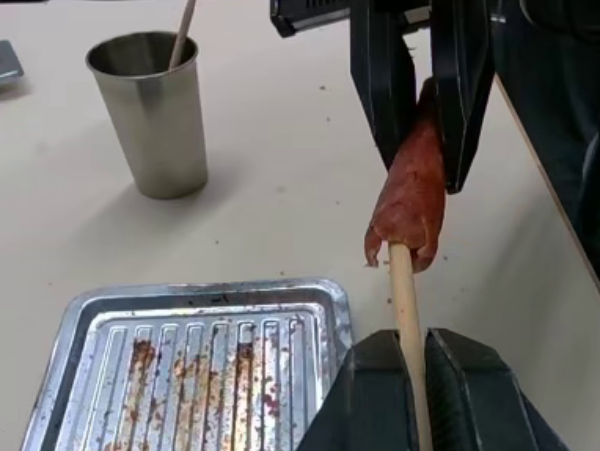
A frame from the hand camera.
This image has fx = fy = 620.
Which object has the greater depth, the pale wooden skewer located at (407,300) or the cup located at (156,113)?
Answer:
The cup
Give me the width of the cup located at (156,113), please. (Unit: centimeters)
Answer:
5.1 centimeters
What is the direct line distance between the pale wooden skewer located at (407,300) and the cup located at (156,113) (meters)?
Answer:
0.298 meters
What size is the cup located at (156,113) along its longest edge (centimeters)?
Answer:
9.9 centimeters
